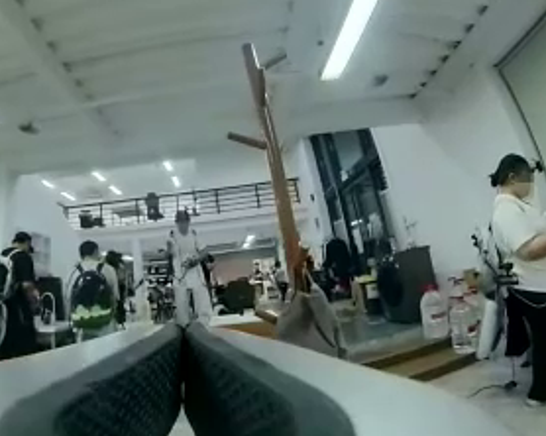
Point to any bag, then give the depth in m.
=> 317,319, 0.56 metres
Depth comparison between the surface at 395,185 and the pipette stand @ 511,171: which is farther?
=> I don't see any pipette stand in this image.
